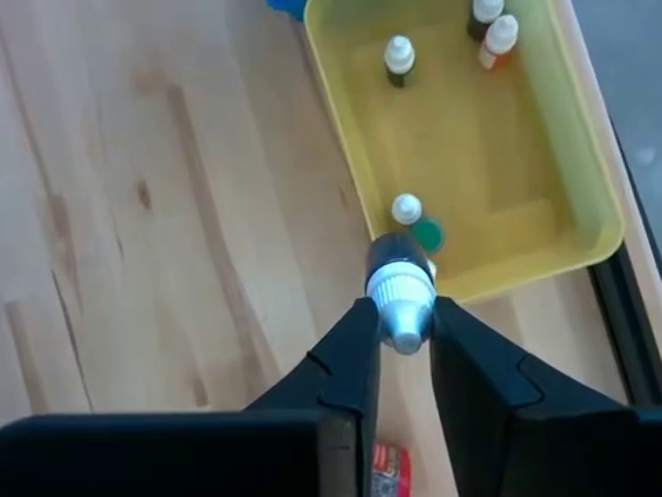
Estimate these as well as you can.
i need the depth for the yellow tray at pixel (x=538, y=153)
(in inches)
Answer: Estimated at 11.1 inches.
Check: the spot at (x=31, y=403) nearer than 28 inches to camera?
Answer: yes
How far into the scene is the white cap at pixel (x=403, y=293), counting from the camera, in inches?
Answer: 4.0 inches from the camera.
Range to the spot at (x=658, y=160), in inches?
Answer: 39.9 inches.
From the yellow tray at pixel (x=538, y=153), how far is the white cap at pixel (x=403, y=293), in inches?
Answer: Straight line: 9.0 inches.
If I drew a straight line from the spot at (x=374, y=21) to the spot at (x=312, y=319), how long would it be, in inches?
Answer: ~8.2 inches
